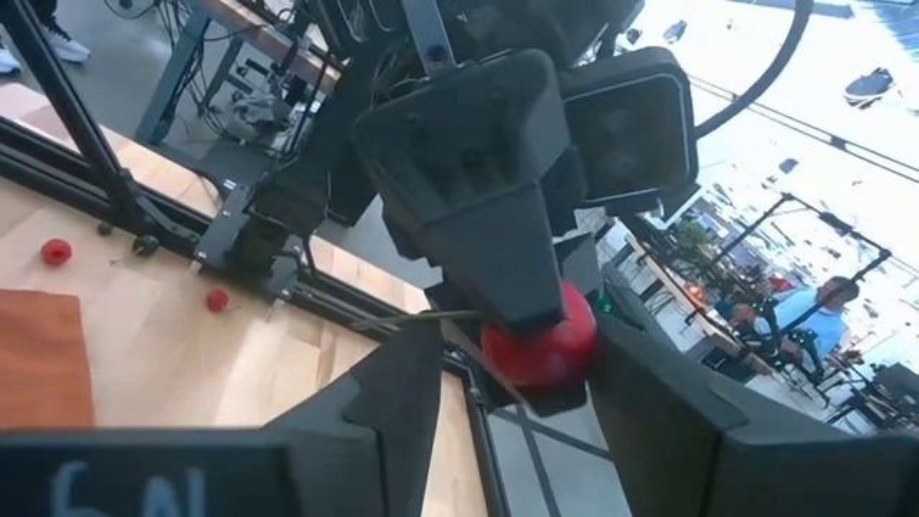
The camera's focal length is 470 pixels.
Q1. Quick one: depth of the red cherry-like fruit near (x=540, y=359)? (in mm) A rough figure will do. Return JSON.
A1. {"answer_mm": 98}

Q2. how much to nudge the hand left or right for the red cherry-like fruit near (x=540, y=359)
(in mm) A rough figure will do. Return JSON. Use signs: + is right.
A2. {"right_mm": 6}

